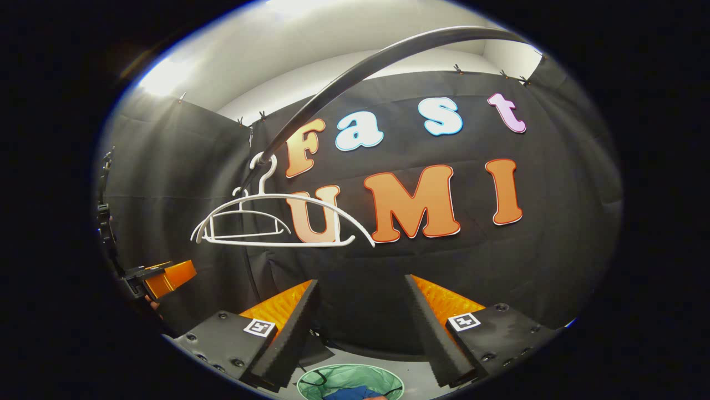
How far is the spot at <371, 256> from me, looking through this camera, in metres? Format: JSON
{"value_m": 0.753}
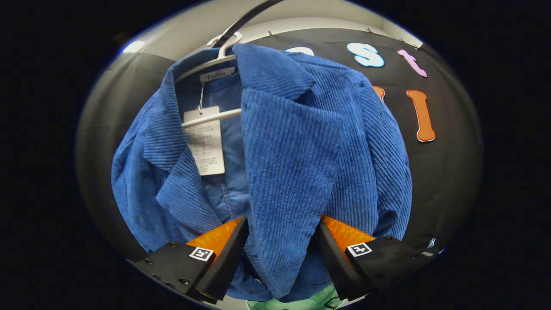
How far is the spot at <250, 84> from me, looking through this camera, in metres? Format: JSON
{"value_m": 0.097}
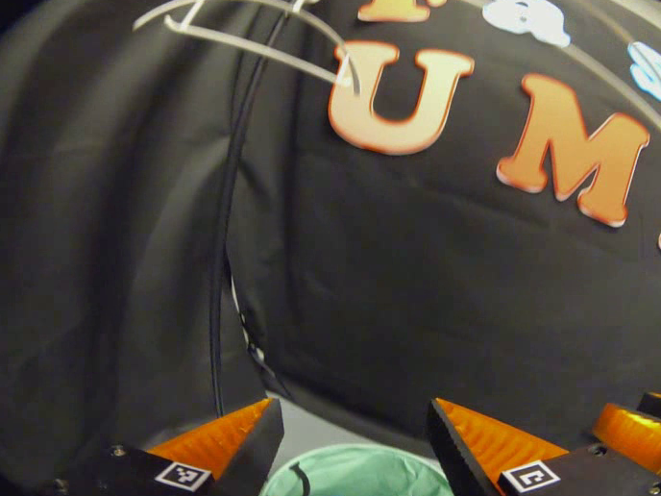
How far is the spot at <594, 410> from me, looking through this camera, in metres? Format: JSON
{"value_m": 0.558}
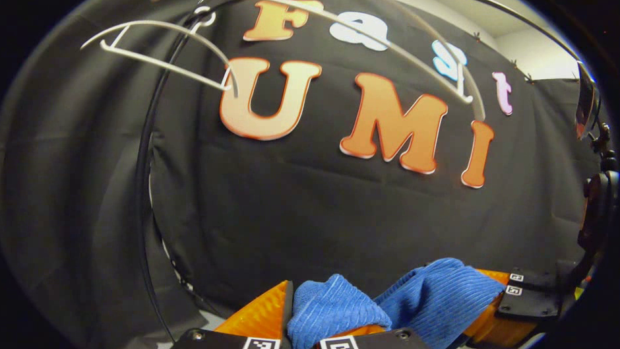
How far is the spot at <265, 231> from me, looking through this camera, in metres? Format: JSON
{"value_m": 0.645}
